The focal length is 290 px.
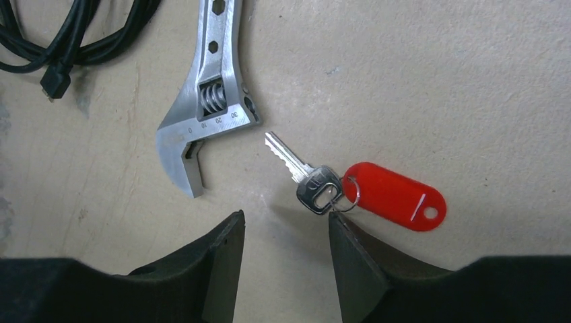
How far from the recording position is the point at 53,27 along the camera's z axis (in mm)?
216

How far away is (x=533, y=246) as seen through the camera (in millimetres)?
121

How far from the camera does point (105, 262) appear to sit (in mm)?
227

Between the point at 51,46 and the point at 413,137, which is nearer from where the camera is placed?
the point at 413,137

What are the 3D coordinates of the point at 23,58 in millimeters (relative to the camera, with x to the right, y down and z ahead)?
(-214, -85, 232)

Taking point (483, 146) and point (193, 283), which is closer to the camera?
point (193, 283)

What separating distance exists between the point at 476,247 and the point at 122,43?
22.7cm

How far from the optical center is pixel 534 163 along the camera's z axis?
118 mm

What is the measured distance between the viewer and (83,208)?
0.229 meters

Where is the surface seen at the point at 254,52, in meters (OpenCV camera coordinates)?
(-0.020, -0.061, 0.158)

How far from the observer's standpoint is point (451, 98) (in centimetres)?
12.6

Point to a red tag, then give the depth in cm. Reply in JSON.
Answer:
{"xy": [394, 196], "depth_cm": 13.8}

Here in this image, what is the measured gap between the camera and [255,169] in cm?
16.6

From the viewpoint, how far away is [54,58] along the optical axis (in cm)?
19.3

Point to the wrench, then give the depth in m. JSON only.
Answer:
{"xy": [202, 114], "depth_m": 0.160}

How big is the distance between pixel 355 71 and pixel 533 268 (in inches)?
4.74

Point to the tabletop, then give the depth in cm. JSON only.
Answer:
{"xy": [438, 81], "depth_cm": 12.7}

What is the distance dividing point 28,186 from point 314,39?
277 mm

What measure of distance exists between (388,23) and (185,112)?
11.3 cm

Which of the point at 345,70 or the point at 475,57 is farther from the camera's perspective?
the point at 345,70

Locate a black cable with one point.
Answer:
(60,40)
